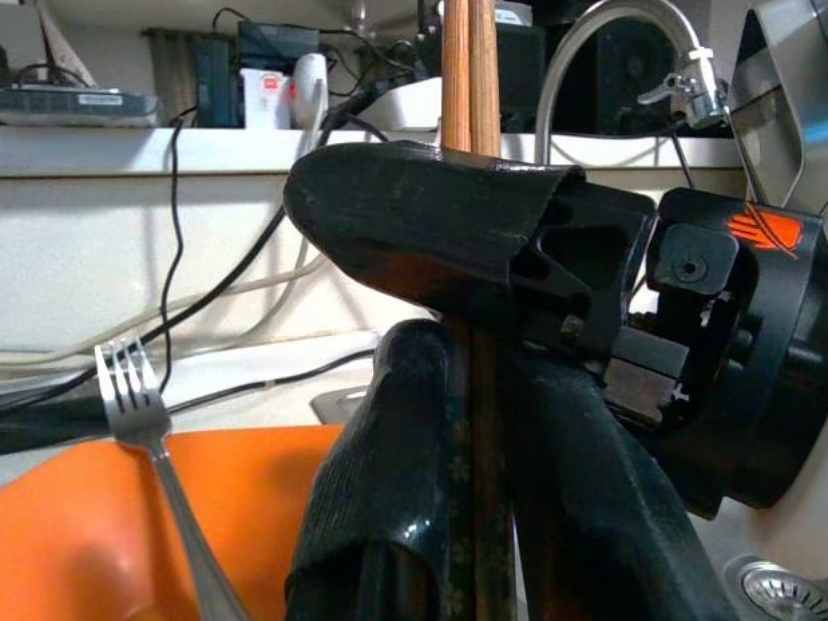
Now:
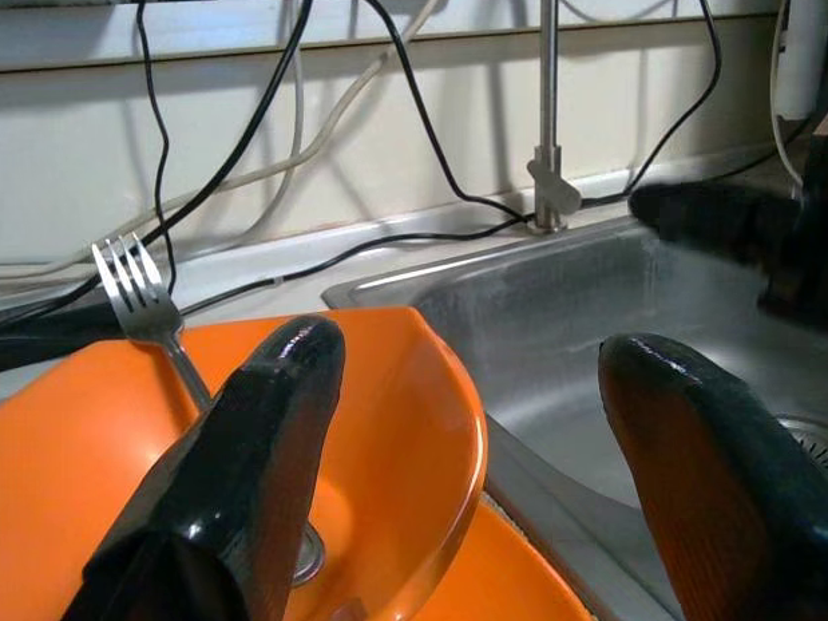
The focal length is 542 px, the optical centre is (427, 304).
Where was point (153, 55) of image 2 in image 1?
[180, 171]
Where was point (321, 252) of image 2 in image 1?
[315, 358]
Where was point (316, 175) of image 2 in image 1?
[317, 286]
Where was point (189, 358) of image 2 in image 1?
[172, 463]
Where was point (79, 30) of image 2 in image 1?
[119, 147]
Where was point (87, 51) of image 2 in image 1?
[123, 164]
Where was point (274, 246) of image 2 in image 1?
[270, 349]
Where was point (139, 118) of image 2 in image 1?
[160, 223]
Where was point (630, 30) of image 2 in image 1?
[616, 173]
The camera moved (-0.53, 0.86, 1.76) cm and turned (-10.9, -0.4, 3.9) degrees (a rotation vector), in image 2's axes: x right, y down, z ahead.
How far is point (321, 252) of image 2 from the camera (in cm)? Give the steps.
Same point in image 1: (315, 358)
Lens distortion: small
Corrected for the turn = (315, 358) rotated by (10.9, 0.4, -3.9) degrees = (320, 262)
Parallax in y = 262 - 252 = 10 px
Pixels from centre = 262 - 304 = -42 px
Depth = (focal length * move down - pixels from centre * move ahead) / parallax = (542 * 0.86 - (-42) * 1.76) / 10 = (466.12 - (-73.92)) / 10 = 540.04 / 10 = 54.0 cm
